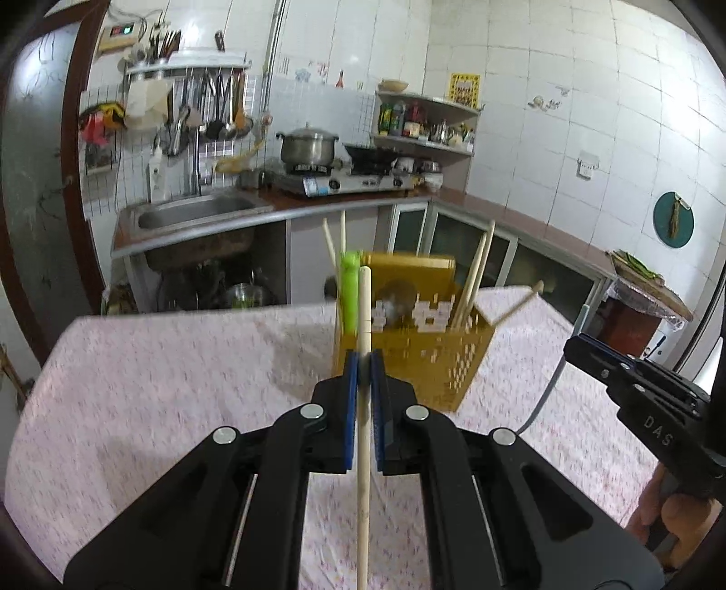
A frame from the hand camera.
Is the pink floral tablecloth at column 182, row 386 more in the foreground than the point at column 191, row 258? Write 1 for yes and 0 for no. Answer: 1
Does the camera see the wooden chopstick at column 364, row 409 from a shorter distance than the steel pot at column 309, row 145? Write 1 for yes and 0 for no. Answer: 1
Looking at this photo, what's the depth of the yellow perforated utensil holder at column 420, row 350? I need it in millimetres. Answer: Depth: 249mm.
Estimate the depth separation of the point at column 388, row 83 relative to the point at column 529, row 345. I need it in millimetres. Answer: Something like 1069mm.
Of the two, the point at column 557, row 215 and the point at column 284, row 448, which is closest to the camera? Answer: The point at column 284, row 448 is nearer the lens.
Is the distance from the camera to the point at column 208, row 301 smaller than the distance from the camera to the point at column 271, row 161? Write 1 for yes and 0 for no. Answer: 1
